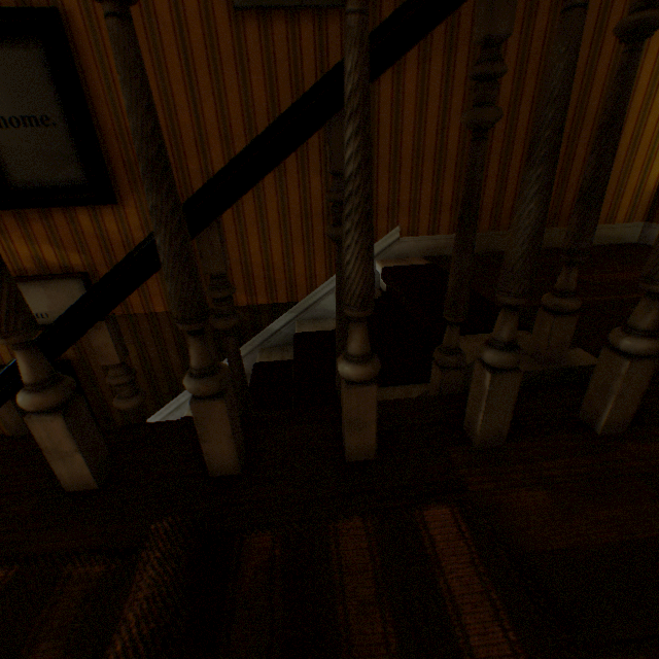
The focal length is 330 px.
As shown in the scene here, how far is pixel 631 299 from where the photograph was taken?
1.69 metres

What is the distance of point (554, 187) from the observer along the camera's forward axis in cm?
249

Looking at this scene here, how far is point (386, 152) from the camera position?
2.28 metres

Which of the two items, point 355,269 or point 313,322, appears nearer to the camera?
point 355,269

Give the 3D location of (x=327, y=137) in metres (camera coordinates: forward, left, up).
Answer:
(0.76, 0.00, 0.44)

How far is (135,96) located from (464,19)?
95.5 inches

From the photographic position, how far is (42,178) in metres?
2.14

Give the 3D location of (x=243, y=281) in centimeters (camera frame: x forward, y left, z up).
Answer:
(258, 67, 37)

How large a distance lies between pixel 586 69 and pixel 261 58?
6.95 feet

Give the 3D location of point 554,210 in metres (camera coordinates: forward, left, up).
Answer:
(2.56, -1.75, 0.93)

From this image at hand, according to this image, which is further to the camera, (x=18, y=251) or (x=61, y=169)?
(x=18, y=251)

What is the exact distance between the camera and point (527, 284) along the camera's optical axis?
0.67m

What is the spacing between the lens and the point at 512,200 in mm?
2500

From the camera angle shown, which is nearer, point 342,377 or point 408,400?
point 342,377

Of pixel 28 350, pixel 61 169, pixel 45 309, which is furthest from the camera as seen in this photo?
pixel 45 309

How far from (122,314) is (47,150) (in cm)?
115

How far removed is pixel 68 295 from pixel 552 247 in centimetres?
380

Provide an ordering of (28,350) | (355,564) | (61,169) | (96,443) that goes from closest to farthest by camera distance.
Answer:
(355,564), (28,350), (96,443), (61,169)

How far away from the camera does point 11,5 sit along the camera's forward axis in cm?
180

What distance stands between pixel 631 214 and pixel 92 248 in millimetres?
4152

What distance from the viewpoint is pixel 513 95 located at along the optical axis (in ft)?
7.22

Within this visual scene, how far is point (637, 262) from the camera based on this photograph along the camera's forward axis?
2250 millimetres

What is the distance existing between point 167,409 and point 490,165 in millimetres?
3336
